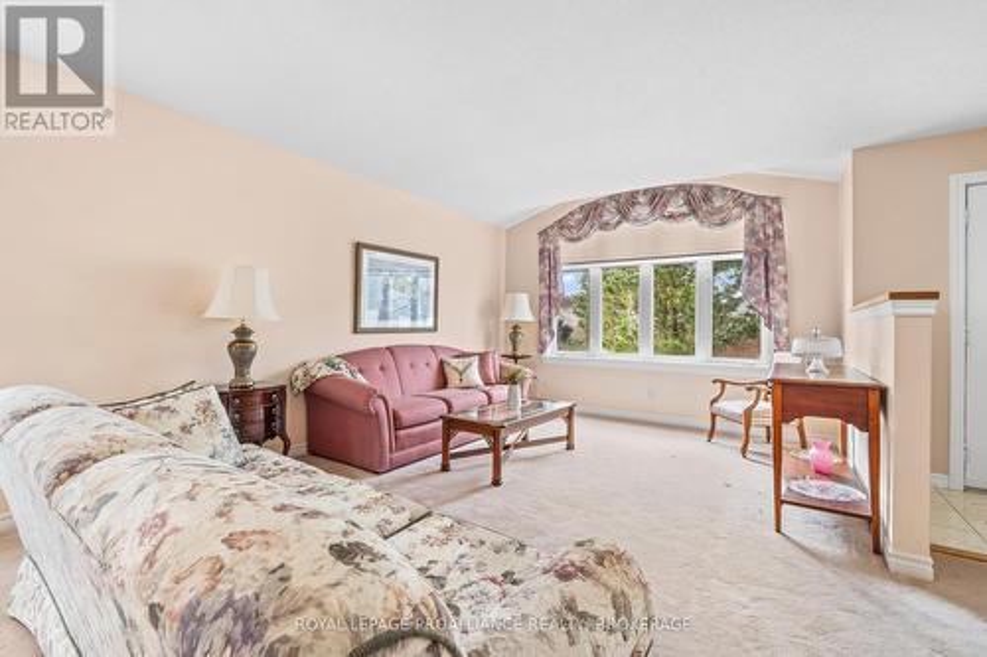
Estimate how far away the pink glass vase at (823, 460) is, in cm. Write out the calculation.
Endpoints: (821, 440), (821, 475)
Actual span ~ 20.8 cm
Span in the image = 475 - 440 = 35 px
Focal length ~ 440 px
Depth = focal length * actual span / span in the image = 440 * 20.8 / 35 = 261.5 cm
